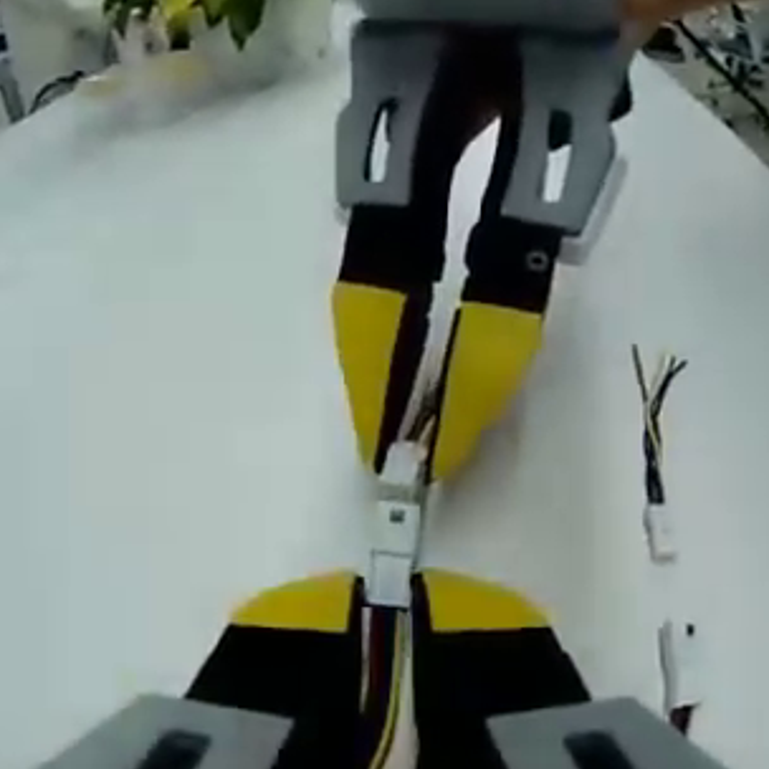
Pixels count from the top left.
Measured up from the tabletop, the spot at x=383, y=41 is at 12.2 cm.
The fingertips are 3.0 cm off the tabletop.
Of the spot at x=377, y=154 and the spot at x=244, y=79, the spot at x=377, y=154 is higher.
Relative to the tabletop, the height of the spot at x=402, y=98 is 10.7 cm.
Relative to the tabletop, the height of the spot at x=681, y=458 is 0.0 cm.
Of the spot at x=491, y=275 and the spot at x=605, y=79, the spot at x=491, y=275 is lower.
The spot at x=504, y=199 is 8.6 cm above the tabletop.
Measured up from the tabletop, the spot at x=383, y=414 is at 4.3 cm.
